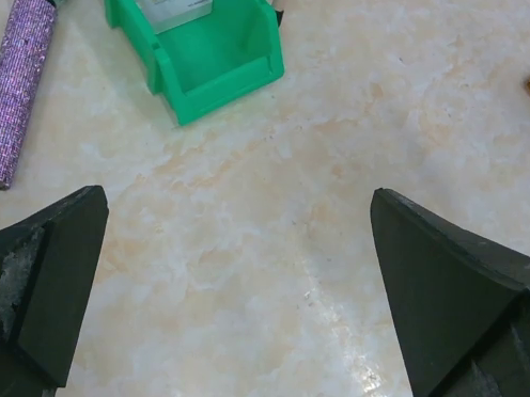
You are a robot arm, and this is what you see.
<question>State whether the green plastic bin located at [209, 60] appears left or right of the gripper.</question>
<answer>Left</answer>
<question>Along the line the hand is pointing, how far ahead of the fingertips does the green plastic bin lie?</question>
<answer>11.7 inches</answer>
